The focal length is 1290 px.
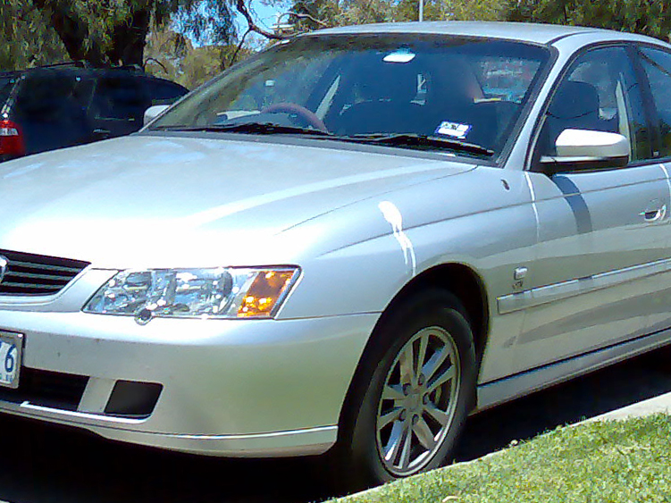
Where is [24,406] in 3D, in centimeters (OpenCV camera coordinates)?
(-92, 46, 381)

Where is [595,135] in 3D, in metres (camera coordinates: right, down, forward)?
(0.96, -0.43, 4.80)

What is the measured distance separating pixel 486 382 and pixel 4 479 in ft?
5.54

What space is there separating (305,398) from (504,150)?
4.80ft

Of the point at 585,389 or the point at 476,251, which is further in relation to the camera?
the point at 585,389

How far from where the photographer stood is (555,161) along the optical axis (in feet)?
15.9

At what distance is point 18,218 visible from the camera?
157 inches

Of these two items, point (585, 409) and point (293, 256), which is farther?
point (585, 409)

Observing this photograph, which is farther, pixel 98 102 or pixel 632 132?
pixel 98 102

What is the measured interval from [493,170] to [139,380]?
1.65 m

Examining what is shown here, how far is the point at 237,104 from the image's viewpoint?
217 inches

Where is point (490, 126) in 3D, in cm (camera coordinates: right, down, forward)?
(58, -47, 489)

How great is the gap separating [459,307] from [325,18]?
152 ft

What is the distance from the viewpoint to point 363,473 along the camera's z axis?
4.04 m

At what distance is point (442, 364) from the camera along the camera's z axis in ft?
14.2

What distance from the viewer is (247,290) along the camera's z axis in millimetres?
3677

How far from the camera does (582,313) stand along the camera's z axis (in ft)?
16.4

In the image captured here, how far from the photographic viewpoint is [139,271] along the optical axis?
368 centimetres

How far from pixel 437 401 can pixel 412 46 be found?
5.56 feet

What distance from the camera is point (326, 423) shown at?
12.7 ft

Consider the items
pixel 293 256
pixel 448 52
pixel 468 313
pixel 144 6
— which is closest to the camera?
pixel 293 256

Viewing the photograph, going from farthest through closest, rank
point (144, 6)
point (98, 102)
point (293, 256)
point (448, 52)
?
point (144, 6) → point (98, 102) → point (448, 52) → point (293, 256)

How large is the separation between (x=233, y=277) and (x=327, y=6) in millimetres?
46488
